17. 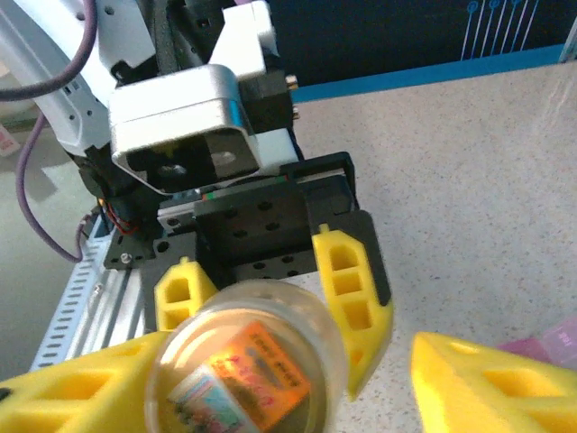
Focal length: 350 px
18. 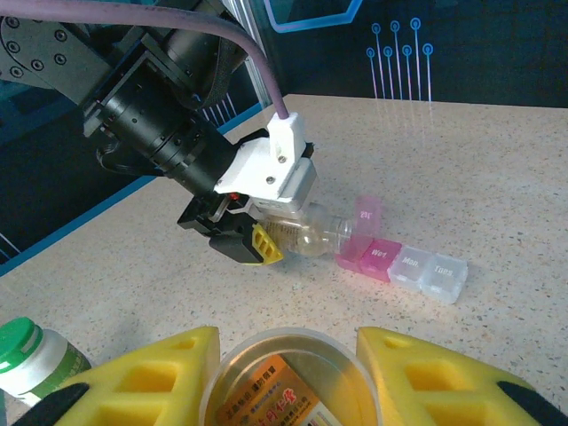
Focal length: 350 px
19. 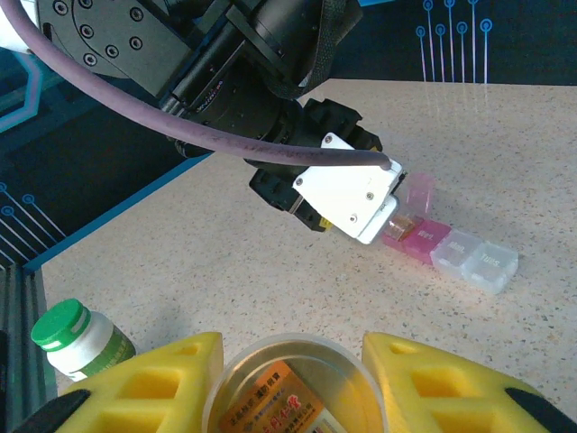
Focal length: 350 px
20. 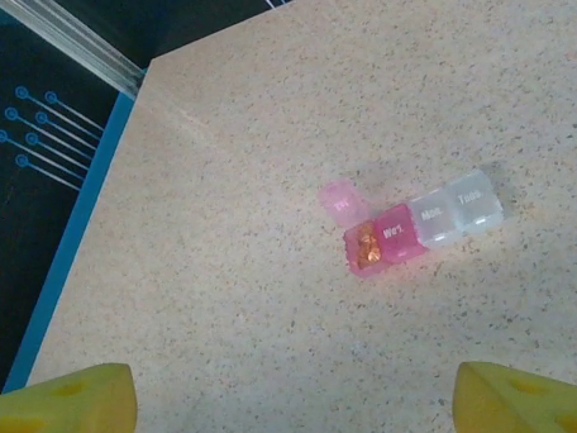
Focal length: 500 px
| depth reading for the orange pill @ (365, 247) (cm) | 37.3 |
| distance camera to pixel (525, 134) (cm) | 35.7 |
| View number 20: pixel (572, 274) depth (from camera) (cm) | 30.1 |
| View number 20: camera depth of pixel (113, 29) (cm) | 75.4 |
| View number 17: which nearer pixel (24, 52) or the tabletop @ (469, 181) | pixel (24, 52) |
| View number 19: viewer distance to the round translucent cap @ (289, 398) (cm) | 7.3 |
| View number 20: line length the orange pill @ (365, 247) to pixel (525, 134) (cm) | 14.2 |
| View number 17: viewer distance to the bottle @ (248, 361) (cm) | 7.1 |
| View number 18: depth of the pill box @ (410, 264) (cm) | 30.7 |
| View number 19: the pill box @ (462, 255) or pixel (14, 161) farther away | pixel (14, 161) |
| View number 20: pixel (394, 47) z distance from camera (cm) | 47.5 |
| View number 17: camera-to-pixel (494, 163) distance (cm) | 48.9 |
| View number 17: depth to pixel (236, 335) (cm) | 7.2 |
